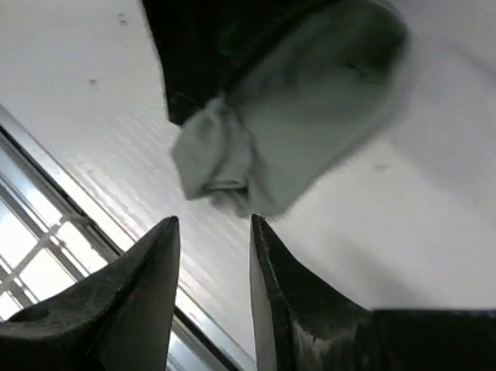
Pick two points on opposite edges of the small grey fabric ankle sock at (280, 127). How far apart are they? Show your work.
Actual span ≈ 12.7 cm
Edges: (199, 197), (402, 23)
Span in pixels = √((402 − 199)² + (197 − 23)²) = 267 px
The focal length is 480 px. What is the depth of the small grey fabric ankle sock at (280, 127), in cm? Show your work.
Distance from the camera = focal length × actual span / span in pixels = 480 × 12.7 / 267 = 22.8 cm
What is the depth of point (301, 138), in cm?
23.9
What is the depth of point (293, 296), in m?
0.09
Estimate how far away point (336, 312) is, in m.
0.08
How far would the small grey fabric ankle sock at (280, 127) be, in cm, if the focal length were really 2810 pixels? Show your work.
Distance from the camera = focal length × actual span / span in pixels = 2810 × 12.7 / 267 = 133.7 cm
